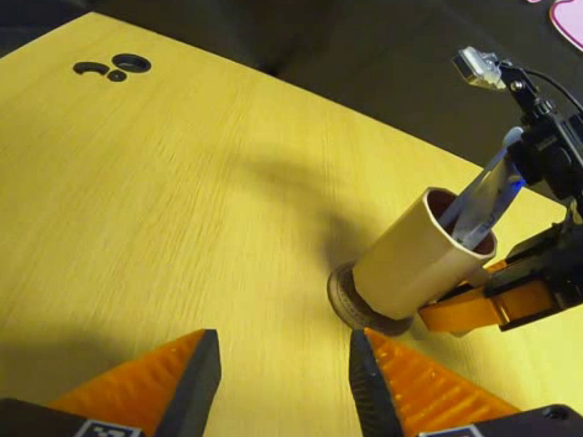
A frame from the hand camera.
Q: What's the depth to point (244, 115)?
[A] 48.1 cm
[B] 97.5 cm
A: [A]
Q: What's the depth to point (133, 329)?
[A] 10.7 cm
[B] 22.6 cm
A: [B]
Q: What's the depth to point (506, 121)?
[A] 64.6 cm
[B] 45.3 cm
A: [A]
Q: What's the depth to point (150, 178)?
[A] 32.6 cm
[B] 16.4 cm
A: [A]
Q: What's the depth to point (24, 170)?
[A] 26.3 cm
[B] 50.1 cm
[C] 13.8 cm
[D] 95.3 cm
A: [A]
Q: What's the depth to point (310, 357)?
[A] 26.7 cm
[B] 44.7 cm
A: [A]
